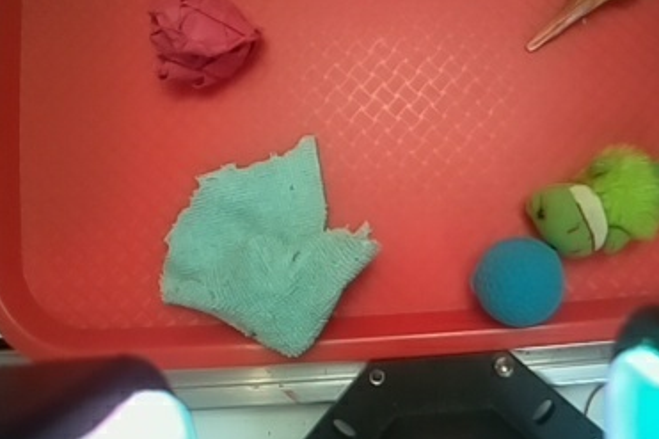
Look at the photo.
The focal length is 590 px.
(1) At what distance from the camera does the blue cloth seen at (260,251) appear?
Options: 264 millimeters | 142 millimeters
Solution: 264 millimeters
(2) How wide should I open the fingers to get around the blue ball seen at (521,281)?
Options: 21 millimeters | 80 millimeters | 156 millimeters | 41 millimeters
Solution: 41 millimeters
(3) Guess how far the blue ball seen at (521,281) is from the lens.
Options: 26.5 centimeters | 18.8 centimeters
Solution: 26.5 centimeters
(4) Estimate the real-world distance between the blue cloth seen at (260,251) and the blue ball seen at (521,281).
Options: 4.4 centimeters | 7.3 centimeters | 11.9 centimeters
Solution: 11.9 centimeters
